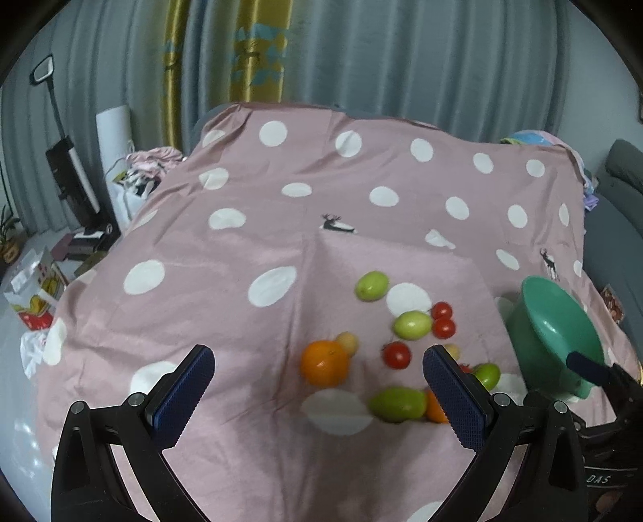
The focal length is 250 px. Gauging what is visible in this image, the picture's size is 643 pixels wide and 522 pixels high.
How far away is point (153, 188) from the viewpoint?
1.662 feet

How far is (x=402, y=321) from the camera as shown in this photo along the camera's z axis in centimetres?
27.0

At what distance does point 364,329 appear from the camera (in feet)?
0.941

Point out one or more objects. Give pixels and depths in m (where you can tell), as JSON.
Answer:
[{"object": "orange", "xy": [323, 362], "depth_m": 0.211}, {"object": "grey sofa", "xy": [619, 192]}]

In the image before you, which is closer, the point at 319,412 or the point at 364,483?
the point at 364,483

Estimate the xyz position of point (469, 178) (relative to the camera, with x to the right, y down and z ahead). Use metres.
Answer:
(0.412, -0.265, 0.554)

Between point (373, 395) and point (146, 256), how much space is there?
377 millimetres

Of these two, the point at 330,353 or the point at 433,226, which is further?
the point at 433,226

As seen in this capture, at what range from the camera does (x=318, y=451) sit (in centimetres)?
15.8

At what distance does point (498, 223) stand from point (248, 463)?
70.8cm

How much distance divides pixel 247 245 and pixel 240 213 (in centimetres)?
10.8

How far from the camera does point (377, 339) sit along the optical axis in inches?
10.93

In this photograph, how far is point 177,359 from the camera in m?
0.222

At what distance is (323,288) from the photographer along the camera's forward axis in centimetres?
31.4

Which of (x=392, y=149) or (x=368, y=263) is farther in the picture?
(x=392, y=149)

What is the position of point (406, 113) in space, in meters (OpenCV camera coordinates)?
(0.381, -0.703, 0.871)

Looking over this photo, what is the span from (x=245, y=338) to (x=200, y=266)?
0.145m

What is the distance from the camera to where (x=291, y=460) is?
0.503 ft
